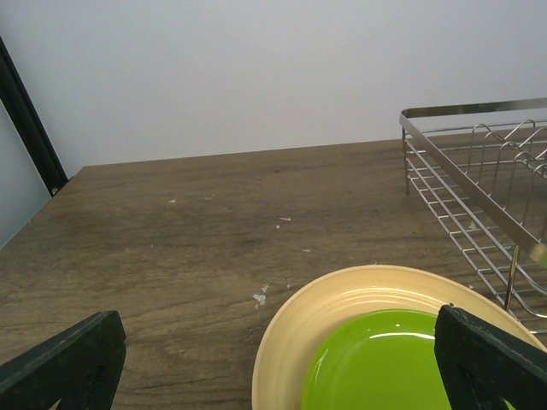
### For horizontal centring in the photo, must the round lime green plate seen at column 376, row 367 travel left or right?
left

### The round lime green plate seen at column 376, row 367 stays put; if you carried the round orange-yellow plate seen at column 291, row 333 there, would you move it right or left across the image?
right

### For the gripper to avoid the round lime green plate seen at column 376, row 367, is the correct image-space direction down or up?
up

